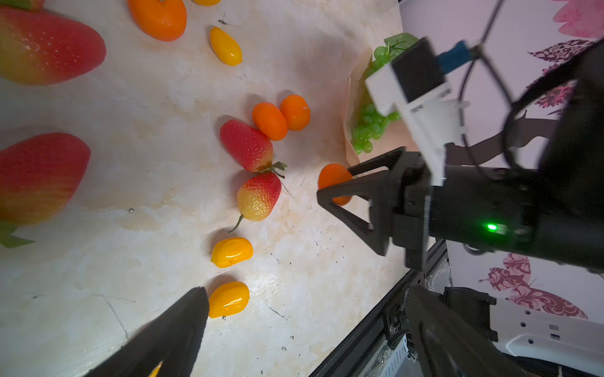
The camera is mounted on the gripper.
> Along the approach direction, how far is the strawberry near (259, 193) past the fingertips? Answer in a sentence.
Ignoring sideways offset, the strawberry near (259, 193) is ahead of the fingertips along the gripper's pointing direction by 4.7 inches.
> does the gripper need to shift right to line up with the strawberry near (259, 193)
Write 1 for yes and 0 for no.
0
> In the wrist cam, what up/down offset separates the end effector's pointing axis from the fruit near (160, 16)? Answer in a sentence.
In the wrist camera image, the vertical offset of the fruit near (160, 16) from the gripper's pointing line is 4.8 inches up.
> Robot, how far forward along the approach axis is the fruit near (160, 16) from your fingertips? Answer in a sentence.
The axial distance from the jaws to the fruit near (160, 16) is 5.8 inches.
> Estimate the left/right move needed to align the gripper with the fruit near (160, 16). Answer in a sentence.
The left/right displacement of the fruit near (160, 16) relative to the tool tip is 4.6 inches left.
